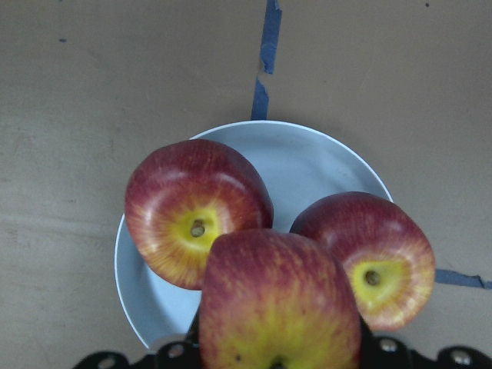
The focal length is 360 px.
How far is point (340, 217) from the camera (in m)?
0.181
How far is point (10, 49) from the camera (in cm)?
22.1
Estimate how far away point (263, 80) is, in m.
0.227
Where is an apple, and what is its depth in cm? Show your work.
Position in the image: (195, 191)
Edges: (140, 252), (245, 159)
Span in the image = sqrt((245 - 140)^2 + (252 - 159)^2) = 140 px
Physical span: about 6.9 cm
Depth = focal length * physical span / span in the image = 360 * 6.9 / 140 = 17.7 cm
